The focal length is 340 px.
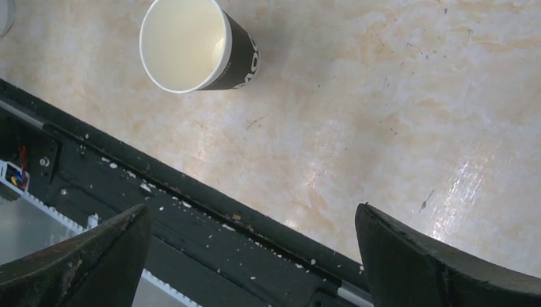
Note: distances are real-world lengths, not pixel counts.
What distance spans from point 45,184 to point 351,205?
45.1 centimetres

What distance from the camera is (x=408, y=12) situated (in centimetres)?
32.9

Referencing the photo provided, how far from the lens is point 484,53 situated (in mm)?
310

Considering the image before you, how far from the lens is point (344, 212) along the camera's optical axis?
36.4 cm

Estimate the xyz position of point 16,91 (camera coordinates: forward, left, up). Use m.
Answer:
(0.542, 0.412, 0.100)

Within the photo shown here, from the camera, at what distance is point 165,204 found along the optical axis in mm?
441

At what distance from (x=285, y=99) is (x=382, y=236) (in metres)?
0.274

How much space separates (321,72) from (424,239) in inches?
11.01

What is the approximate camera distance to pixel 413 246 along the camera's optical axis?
0.318ft

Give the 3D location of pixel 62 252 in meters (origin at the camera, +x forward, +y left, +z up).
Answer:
(0.088, 0.055, -0.026)

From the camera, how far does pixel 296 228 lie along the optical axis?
0.384 metres

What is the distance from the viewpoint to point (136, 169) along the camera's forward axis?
0.471 meters

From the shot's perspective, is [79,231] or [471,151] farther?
[79,231]

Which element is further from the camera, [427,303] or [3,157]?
[3,157]

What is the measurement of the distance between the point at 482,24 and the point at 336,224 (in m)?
0.232

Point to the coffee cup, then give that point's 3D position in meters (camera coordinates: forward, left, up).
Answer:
(196, 38), at (0.360, 0.078, 0.120)

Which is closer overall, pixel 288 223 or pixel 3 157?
pixel 288 223

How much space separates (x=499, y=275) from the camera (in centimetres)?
7.6
